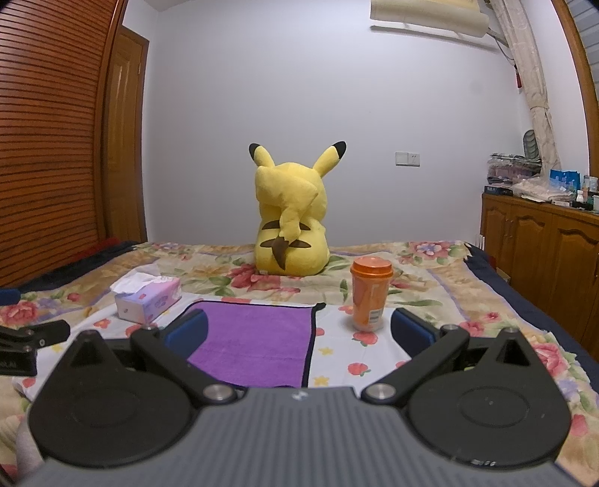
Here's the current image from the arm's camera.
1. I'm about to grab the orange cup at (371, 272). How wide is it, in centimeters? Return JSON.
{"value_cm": 7}
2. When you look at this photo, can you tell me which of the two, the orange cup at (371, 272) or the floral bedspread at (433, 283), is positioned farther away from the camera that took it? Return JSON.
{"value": "floral bedspread"}
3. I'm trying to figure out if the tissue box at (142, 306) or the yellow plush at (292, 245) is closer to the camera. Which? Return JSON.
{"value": "tissue box"}
